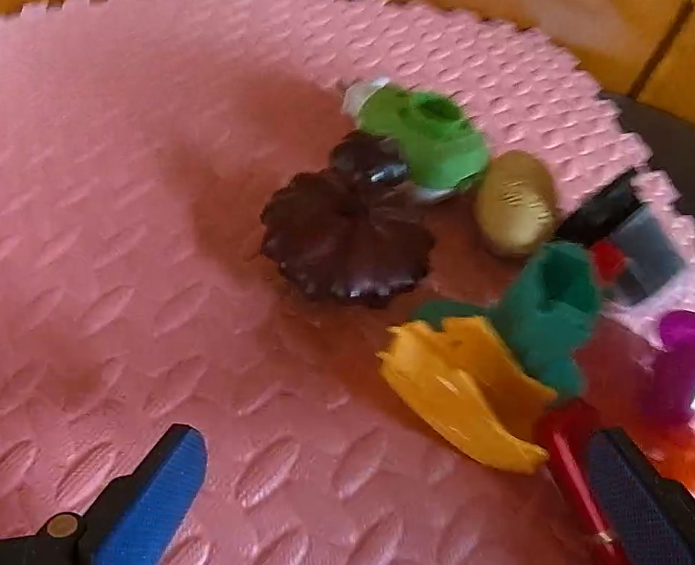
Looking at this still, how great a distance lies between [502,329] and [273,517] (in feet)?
0.32

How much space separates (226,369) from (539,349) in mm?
108

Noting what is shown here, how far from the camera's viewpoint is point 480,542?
135 mm

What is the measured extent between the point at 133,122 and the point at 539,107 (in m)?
0.28

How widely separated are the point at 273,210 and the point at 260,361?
2.15 inches

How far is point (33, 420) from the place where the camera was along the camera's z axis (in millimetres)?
130

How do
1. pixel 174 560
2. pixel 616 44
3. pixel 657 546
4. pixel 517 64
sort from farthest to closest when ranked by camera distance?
1. pixel 616 44
2. pixel 517 64
3. pixel 174 560
4. pixel 657 546

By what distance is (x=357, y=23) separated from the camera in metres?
0.33

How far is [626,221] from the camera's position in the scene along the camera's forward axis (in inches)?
7.19

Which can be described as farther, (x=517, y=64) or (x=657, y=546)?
(x=517, y=64)

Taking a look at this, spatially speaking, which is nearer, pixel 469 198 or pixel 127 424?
pixel 127 424

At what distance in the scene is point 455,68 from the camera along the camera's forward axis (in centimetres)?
31.1

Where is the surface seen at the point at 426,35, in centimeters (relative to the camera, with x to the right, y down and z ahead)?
(6.1, -20.5, 33.5)

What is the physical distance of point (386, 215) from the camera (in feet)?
0.53

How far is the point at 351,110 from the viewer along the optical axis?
22.7cm

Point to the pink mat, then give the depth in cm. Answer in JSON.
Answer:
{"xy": [102, 295], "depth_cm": 16.3}

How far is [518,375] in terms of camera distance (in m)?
0.14

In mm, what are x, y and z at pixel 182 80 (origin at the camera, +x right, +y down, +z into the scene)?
(-102, -121, 246)
